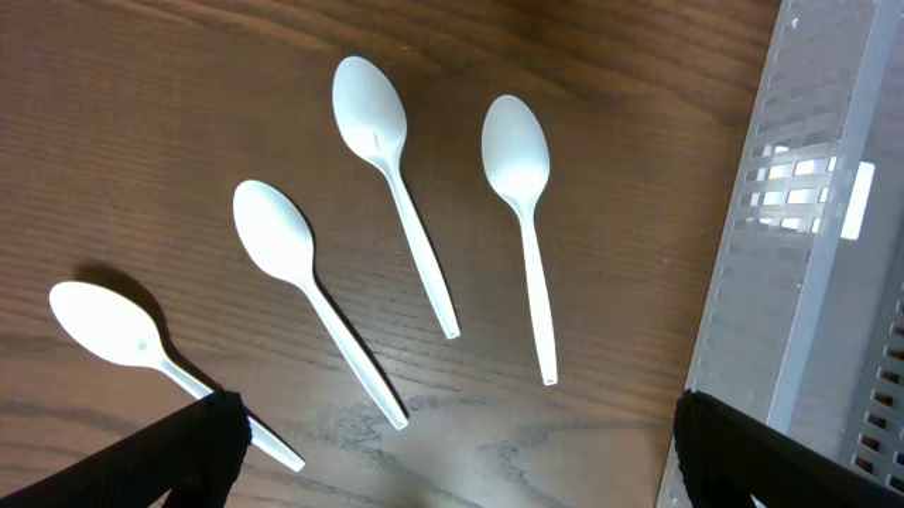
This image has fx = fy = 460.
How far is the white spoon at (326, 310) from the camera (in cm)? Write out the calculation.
Physical size ≈ 17.0 cm
Opposite edges: (241, 183), (403, 426)
Size in the image = √((403 - 241)² + (426 - 183)²) = 292 px
Distance = focal length · physical size / size in the image = 460 · 17.0 / 292 = 26.8 cm
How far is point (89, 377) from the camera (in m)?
0.268
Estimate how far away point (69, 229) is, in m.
0.260
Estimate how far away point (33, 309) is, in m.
0.264
